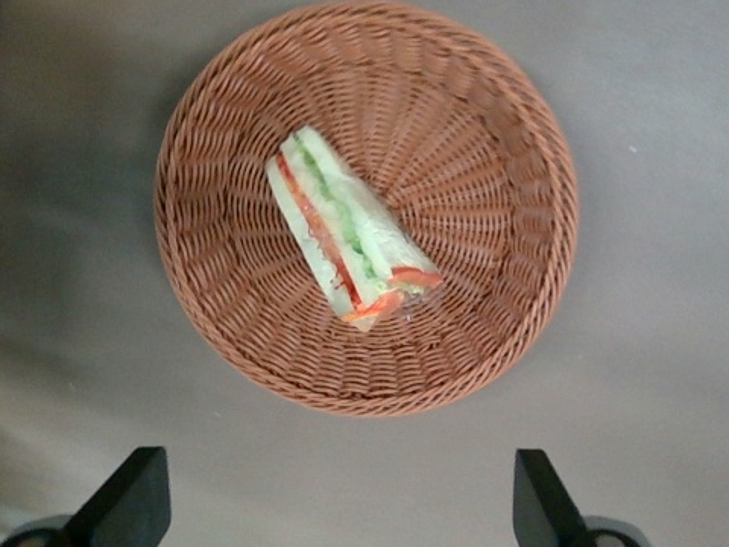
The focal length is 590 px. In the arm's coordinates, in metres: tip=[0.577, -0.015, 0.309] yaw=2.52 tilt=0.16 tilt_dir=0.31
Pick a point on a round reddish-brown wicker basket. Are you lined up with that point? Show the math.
Round reddish-brown wicker basket: pixel (508, 125)
Where the gripper would land: (399, 257)
Offset right in the image ≈ 0.069 m
Offset up in the image ≈ 0.073 m
Image right, in the arm's axes = (cos(yaw), sin(yaw)) = (cos(2.52), sin(2.52)) = (-0.813, 0.582)
Image up, in the arm's axes = (-sin(yaw), cos(yaw)) = (-0.582, -0.813)
Move = offset right × image right + offset up × image up = 0.069 × (-0.813, 0.582) + 0.073 × (-0.582, -0.813) = (-0.099, -0.019) m
New position = tip + move = (0.577, -0.015) + (-0.099, -0.019) = (0.478, -0.034) m
Length of the move = √((-0.099)² + (-0.019)²) = 0.101 m
Lined up (within 0.02 m)? 0.101 ≥ 0.02, so no
